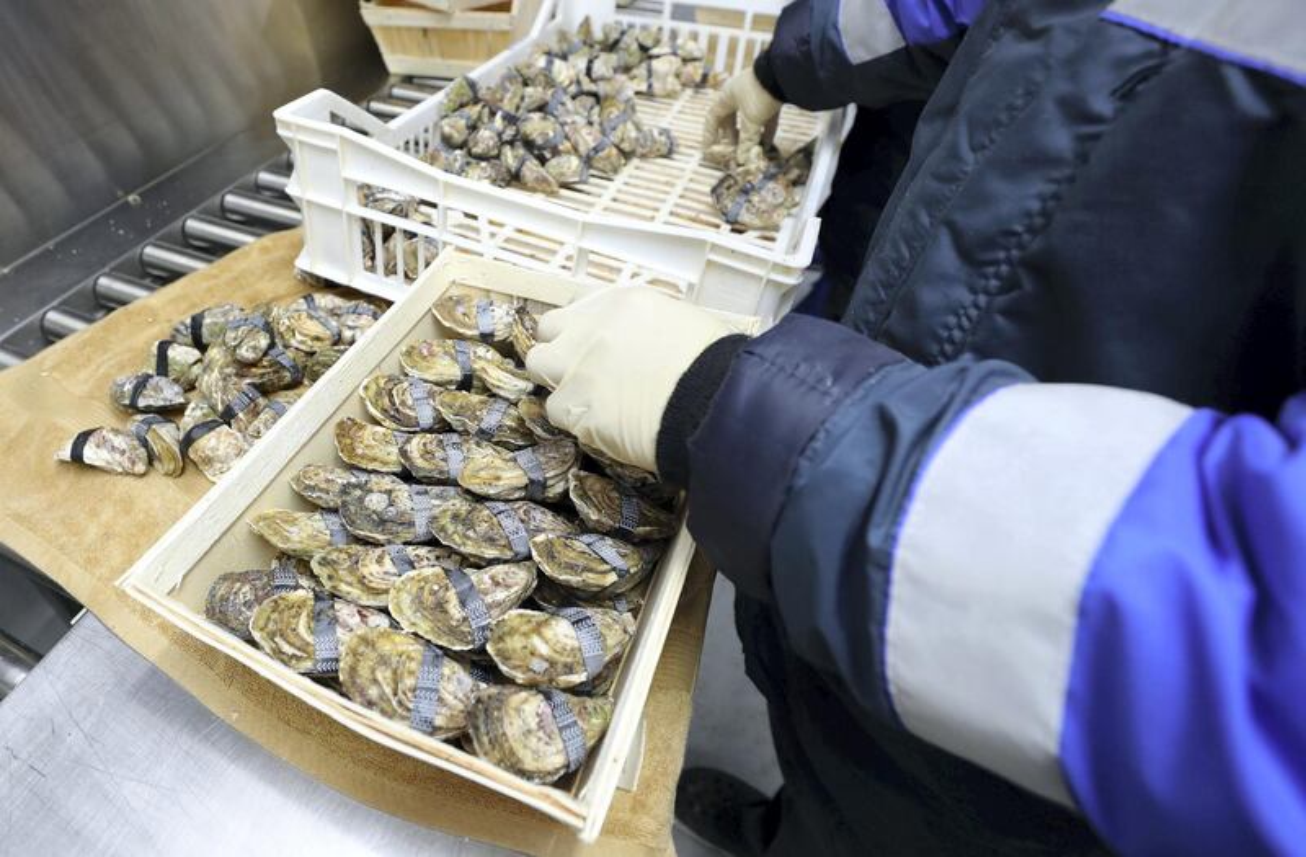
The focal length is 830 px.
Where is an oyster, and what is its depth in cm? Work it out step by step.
Pixel: (560, 645)
Edges: (485, 650), (634, 635)
Span in pixels = sqrt((634 - 485)^2 + (650 - 635)^2) = 150 px
True span: about 8.7 cm
Distance from the camera = focal length * true span / span in pixels = 830 * 8.7 / 150 = 48.1 cm
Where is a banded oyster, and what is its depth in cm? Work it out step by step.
Pixel: (407, 681)
Edges: (342, 648), (469, 710)
Span in pixels = sqrt((469 - 342)^2 + (710 - 648)^2) = 141 px
True span: about 8.1 cm
Distance from the camera = focal length * true span / span in pixels = 830 * 8.1 / 141 = 47.7 cm
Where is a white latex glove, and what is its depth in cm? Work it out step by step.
Pixel: (619, 366)
Edges: (560, 426), (681, 301)
Span in pixels = sqrt((681 - 560)^2 + (426 - 301)^2) = 174 px
True span: about 11.2 cm
Distance from the camera = focal length * true span / span in pixels = 830 * 11.2 / 174 = 53.4 cm
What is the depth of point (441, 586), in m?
0.51
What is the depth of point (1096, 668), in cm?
30.1
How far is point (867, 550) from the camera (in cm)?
34.3
